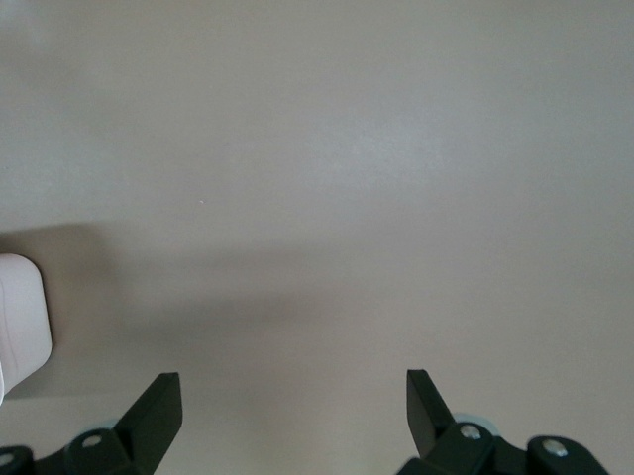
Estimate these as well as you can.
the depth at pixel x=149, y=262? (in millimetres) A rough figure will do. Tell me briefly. 617 mm or so.
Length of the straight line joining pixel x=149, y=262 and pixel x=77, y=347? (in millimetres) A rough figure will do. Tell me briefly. About 196 mm apart.
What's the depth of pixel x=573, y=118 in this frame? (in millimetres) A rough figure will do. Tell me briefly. 574 mm from the camera.
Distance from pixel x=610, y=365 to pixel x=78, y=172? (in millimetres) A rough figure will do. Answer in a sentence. My estimate is 912 mm.
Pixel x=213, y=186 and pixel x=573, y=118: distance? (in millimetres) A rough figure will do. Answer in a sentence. It's about 560 mm.
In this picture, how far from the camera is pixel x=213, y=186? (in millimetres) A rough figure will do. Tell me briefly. Estimated at 600 mm.
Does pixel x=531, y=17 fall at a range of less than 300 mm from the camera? No
